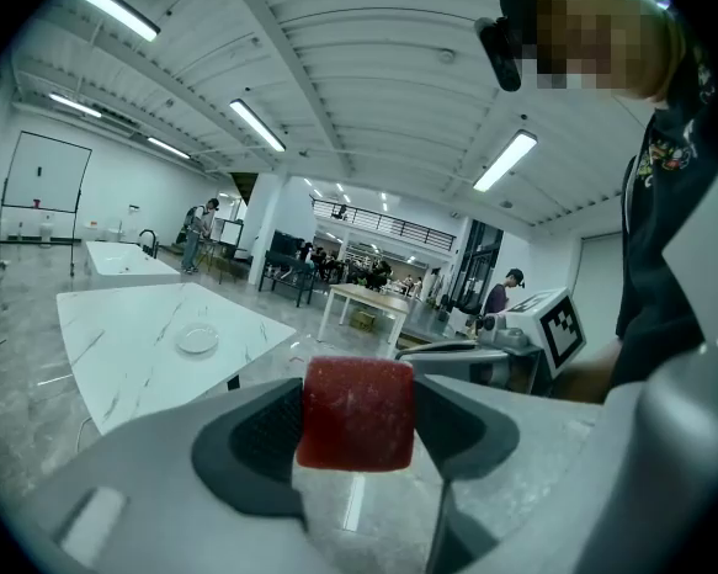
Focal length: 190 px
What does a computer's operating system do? It manages the computer's hardware and lets other programs run on it.
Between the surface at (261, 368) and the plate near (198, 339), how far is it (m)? 1.25 m
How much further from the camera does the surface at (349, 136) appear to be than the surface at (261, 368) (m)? 0.88 m
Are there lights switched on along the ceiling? Yes, several are lit.
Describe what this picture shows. A wide-angle view from a gripper holding a red block in a large white room with tables, ceiling lights and several people.
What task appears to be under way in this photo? A gripper is holding a small block, perhaps to move it to another spot in the room.
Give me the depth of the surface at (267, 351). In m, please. 0.56 m
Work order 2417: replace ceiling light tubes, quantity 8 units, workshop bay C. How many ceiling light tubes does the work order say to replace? 8 units
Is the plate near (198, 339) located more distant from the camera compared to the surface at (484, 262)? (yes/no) no
